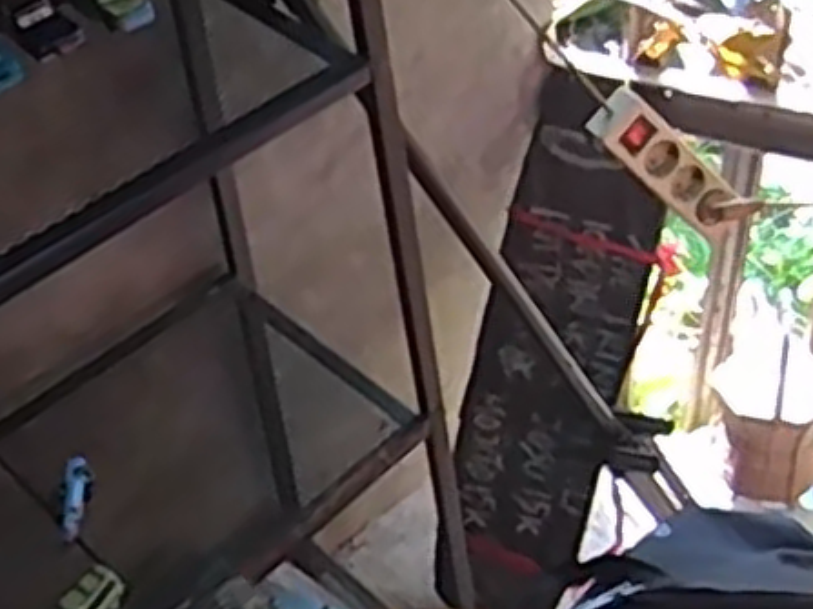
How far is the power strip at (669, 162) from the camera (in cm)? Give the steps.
Endpoints: (603, 102), (733, 225)
Real span ≈ 17.6 cm
Span in pixels = √((733 − 603)² + (225 − 102)²) = 179 px
Focal length ≈ 1170 px
Distance from the camera = focal length × real span ÷ span in pixels = 1170 × 17.6 ÷ 179 = 115.0 cm
